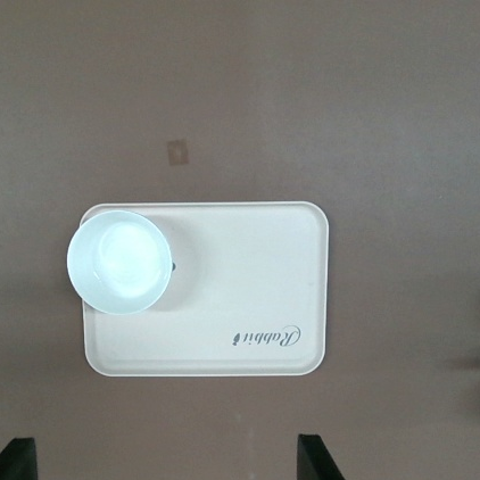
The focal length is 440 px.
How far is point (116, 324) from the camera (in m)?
0.567
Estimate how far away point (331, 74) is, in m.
0.522
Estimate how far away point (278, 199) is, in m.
0.543
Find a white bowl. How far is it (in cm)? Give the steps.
Location: (118, 255)
Endpoints: (67, 262), (172, 262)
Apparent span = 172 - 67 = 105 px
Actual span ≈ 12.0 cm
Distance from the camera = focal length × actual span / apparent span = 440 × 12.0 / 105 = 50.3 cm
